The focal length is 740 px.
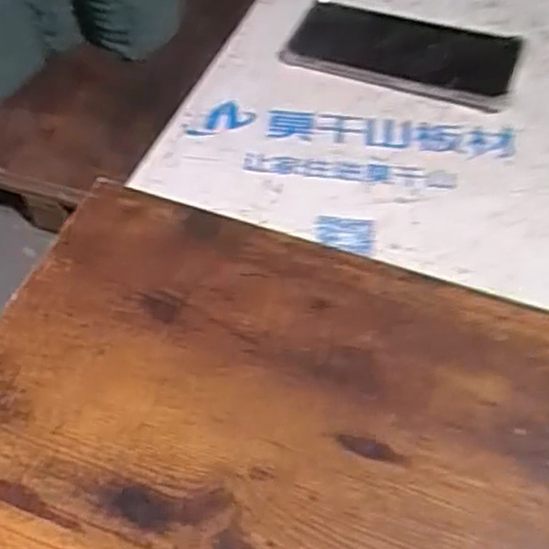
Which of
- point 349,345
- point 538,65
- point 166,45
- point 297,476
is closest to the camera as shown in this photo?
point 297,476

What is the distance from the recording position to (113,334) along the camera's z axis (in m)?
0.399

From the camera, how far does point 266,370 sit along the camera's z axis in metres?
0.390

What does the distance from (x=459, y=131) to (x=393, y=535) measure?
0.903 ft

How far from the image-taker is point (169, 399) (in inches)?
14.88

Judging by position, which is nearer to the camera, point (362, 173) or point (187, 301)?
point (187, 301)

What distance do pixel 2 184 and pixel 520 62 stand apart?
1.077 metres

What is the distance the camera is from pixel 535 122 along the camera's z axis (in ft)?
1.656

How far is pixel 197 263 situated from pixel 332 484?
0.484ft

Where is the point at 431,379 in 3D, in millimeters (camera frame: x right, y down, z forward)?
(80, 53, 385)

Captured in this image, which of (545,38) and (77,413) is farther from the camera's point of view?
(545,38)

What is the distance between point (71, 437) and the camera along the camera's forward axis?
0.365m

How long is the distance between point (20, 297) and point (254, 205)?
149 millimetres

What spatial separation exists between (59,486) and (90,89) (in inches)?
49.23

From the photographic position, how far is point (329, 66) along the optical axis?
1.732 ft

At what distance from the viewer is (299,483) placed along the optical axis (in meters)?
0.352

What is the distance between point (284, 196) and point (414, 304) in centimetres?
11.0

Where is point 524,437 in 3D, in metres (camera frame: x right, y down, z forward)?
(0.121, 0.079, 0.369)

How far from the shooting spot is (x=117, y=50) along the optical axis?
1.484 m

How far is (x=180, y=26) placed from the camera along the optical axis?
1518mm

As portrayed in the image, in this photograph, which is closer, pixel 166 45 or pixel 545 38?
pixel 545 38

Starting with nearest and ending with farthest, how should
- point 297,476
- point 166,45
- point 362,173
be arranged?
point 297,476 → point 362,173 → point 166,45

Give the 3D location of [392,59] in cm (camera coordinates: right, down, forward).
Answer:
(8.6, -15.7, 54.0)
